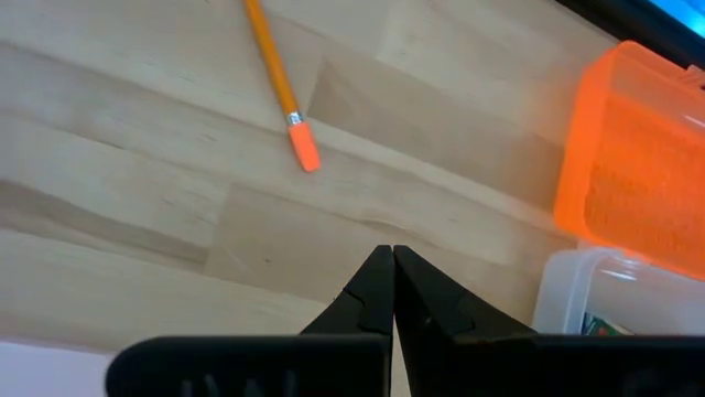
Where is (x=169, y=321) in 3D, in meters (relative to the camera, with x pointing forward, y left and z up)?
(0.173, 0.091, -0.058)

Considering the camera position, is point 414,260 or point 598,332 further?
point 598,332

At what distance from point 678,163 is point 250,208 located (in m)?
0.331

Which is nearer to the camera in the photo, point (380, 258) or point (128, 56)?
point (380, 258)

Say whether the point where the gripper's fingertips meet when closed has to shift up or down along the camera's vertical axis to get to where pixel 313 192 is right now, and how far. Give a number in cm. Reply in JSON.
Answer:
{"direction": "up", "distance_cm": 2.4}

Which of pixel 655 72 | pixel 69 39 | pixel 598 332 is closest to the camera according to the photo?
pixel 69 39

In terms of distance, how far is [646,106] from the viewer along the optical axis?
26.7 centimetres

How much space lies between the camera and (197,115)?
0.178m

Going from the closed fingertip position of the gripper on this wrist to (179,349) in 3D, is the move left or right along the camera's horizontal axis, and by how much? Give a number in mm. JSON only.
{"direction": "left", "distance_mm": 28}

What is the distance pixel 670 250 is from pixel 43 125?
1.351ft

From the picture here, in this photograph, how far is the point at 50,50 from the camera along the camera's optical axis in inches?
6.24

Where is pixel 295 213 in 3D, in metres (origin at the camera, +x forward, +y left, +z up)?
(0.192, 0.032, -0.006)

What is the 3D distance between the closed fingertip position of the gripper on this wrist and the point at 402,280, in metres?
0.027

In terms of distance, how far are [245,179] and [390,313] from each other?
0.138 m

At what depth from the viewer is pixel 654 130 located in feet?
0.903

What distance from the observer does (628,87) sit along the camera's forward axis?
0.836 ft

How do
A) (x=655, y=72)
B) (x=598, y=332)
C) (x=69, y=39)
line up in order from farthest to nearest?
1. (x=655, y=72)
2. (x=598, y=332)
3. (x=69, y=39)

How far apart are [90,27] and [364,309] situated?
18.7 centimetres

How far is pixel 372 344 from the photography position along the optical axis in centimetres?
3.5

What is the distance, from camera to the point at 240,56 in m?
0.184

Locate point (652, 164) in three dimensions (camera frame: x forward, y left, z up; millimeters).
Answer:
(275, -231, 29)

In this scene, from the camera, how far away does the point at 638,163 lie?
270 mm

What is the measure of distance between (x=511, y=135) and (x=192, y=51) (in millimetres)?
197

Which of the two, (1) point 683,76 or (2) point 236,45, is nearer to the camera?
(2) point 236,45

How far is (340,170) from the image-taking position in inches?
7.89

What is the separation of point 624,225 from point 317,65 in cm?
24.9

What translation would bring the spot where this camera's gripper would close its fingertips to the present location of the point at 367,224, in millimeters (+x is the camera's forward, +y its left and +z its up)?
(95, 3, 6)
